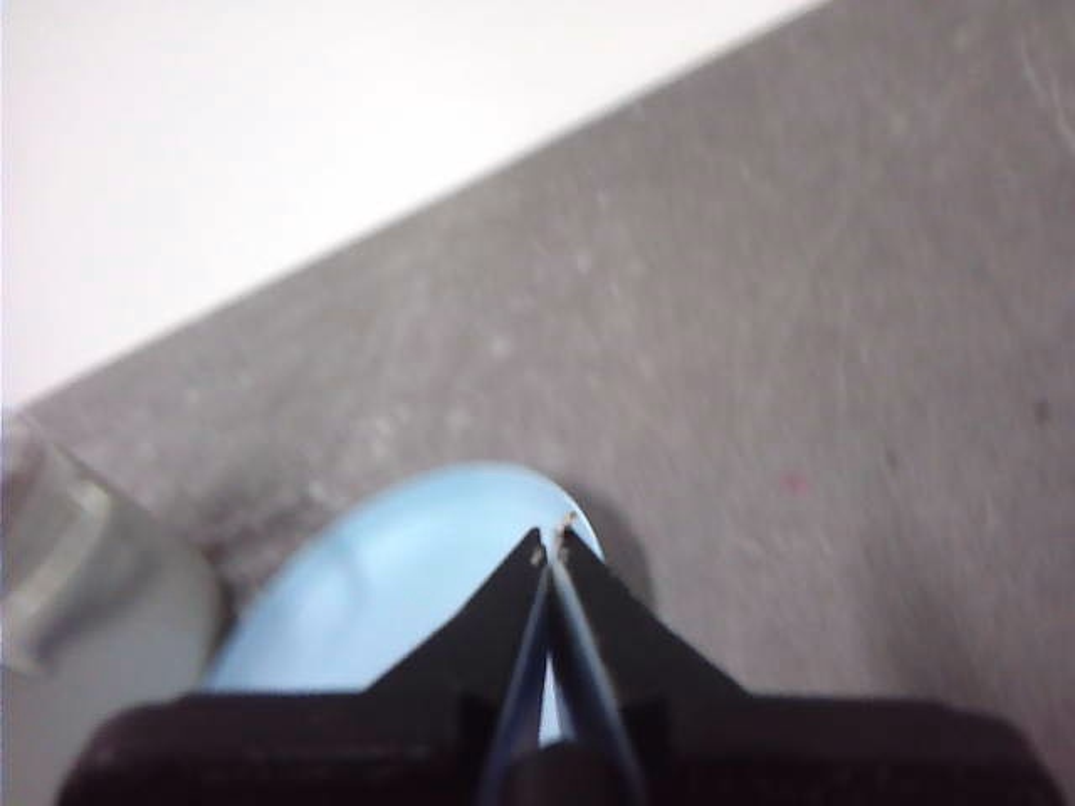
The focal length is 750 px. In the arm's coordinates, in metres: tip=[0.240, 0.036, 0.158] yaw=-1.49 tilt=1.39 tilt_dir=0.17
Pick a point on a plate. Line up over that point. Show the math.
Plate: at (388, 580)
Spot straight below the gripper: below the image
Gap right in the image ≈ -0.149 m
Gap up in the image ≈ 0.169 m
Image right, in the arm's axes = (cos(yaw), sin(yaw)) = (cos(-1.49), sin(-1.49)) = (0.081, -0.997)
Image up, in the arm's axes = (-sin(yaw), cos(yaw)) = (0.997, 0.081)
Move = gap right × image right + gap up × image up = -0.149 × (0.081, -0.997) + 0.169 × (0.997, 0.081) = (0.156, 0.162) m
Target = tip + move = (0.240, 0.036) + (0.156, 0.162) = (0.396, 0.198) m
Length of the move = √(0.156² + 0.162²) = 0.225 m
Lined up before the move (within 0.02 m)? 0.225 ≥ 0.02, so no
